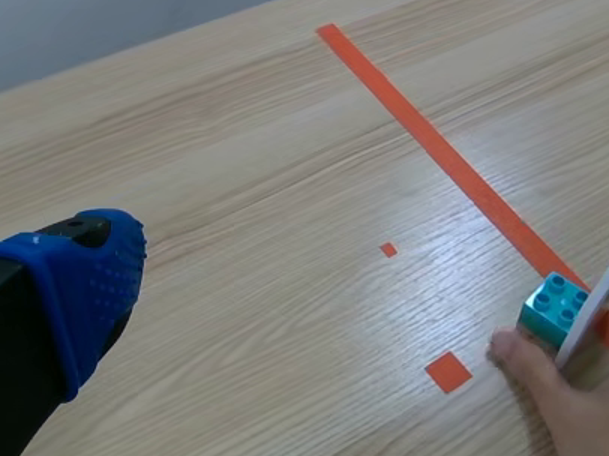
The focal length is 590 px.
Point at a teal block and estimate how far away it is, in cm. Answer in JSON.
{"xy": [551, 308], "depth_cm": 34.3}
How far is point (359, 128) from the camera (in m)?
0.462
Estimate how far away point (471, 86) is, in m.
0.491
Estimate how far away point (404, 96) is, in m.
0.484
